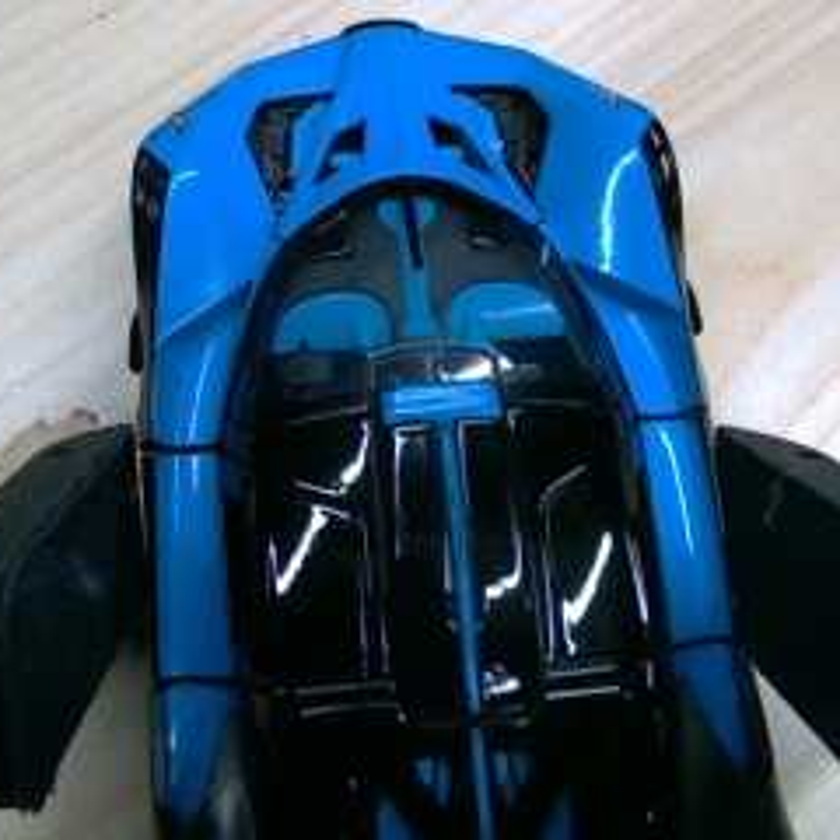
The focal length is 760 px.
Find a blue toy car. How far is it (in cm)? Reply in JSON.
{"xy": [453, 666], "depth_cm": 7.1}
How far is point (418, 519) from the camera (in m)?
0.073
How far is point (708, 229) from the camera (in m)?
0.118
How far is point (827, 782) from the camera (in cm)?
9.6
